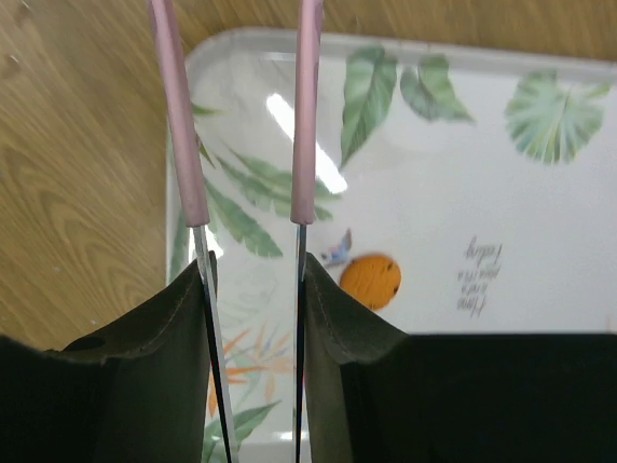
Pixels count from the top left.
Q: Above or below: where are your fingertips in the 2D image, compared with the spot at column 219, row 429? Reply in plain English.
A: The fingertips appear above the spot at column 219, row 429 in the 2D image.
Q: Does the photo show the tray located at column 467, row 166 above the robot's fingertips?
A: Yes.
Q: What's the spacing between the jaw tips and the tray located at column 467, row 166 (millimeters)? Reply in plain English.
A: Measured from the fingertips, the tray is 181 millimeters away.
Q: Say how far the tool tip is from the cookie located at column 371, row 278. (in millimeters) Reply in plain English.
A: Measured at the fingertips, my distance to the cookie located at column 371, row 278 is 148 millimeters.
